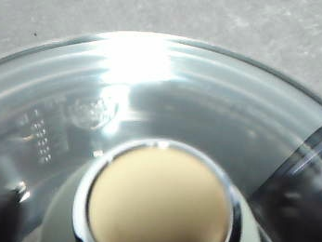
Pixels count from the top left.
Calculate the end-effector-frame translation, excluding approach, that aligns the gripper with the knob at (158, 213). Report lengths in mm.
right: 2 millimetres and up: 9 millimetres
